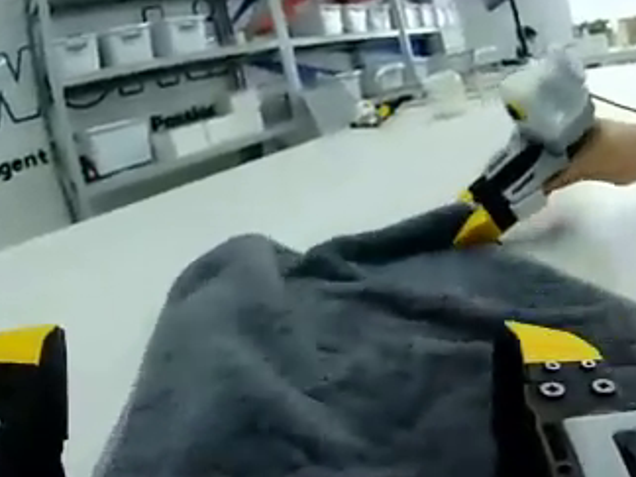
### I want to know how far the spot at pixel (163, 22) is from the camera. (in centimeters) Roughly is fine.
201 cm

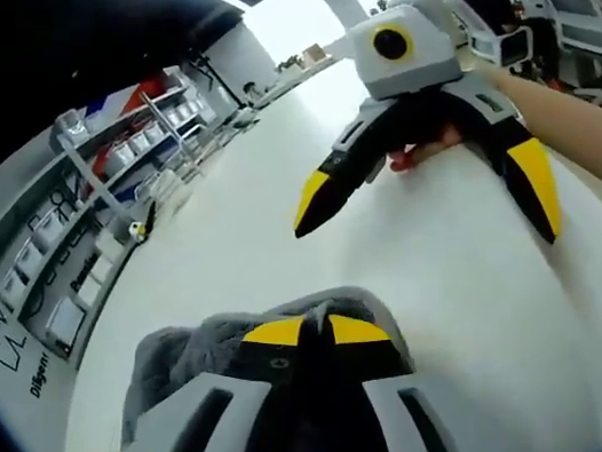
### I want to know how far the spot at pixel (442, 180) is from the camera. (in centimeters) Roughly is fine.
17 cm

